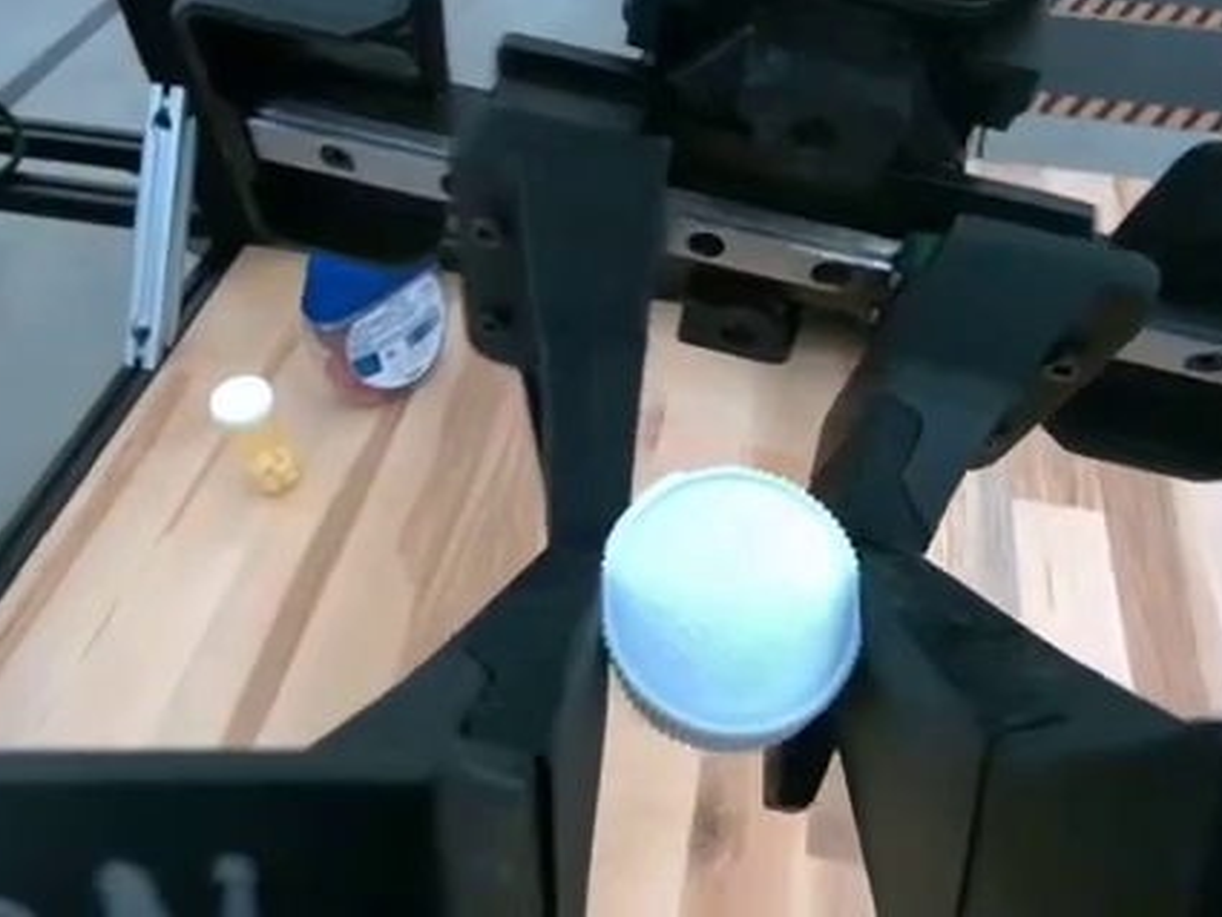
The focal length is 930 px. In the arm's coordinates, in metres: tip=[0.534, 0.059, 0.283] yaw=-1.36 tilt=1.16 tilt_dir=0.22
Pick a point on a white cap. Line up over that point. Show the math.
White cap: at (728, 596)
Spot straight below the gripper: (699, 562)
Error right in the picture ≈ 0.001 m
Error up in the picture ≈ -0.015 m
Picture right, in the arm's axes = (cos(yaw), sin(yaw)) = (cos(-1.36), sin(-1.36)) = (0.209, -0.978)
Picture up, in the arm's axes = (-sin(yaw), cos(yaw)) = (0.978, 0.209)
Move = error right × picture right + error up × picture up = 0.001 × (0.209, -0.978) + (-0.015) × (0.978, 0.209) = (-0.014, -0.004) m
Target = tip + move = (0.534, 0.059) + (-0.014, -0.004) = (0.520, 0.055) m
Length of the move = √((-0.014)² + (-0.004)²) = 0.015 m
Already lined up (within 0.02 m)? 0.015 < 0.02, so yes
